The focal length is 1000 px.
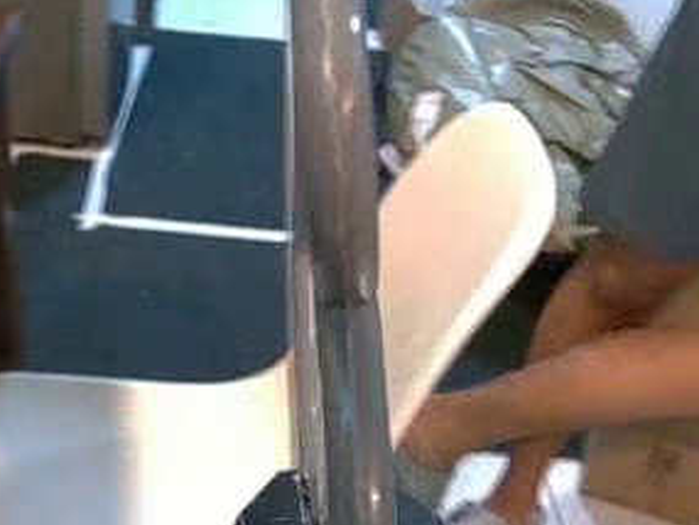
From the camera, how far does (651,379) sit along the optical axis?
3.499 feet

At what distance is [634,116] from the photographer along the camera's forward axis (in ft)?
3.43

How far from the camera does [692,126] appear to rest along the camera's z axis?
1.00m

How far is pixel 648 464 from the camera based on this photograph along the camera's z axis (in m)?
1.40

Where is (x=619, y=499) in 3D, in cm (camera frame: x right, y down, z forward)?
(37.3, 33.2, 141.8)

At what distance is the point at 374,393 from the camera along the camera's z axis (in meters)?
0.07

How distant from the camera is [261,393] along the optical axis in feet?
2.77

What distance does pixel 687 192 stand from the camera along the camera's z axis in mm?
1009

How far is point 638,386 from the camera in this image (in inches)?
42.29

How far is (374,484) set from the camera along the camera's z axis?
66mm

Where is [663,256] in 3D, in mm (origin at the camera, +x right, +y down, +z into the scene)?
(310, -3, 1045)
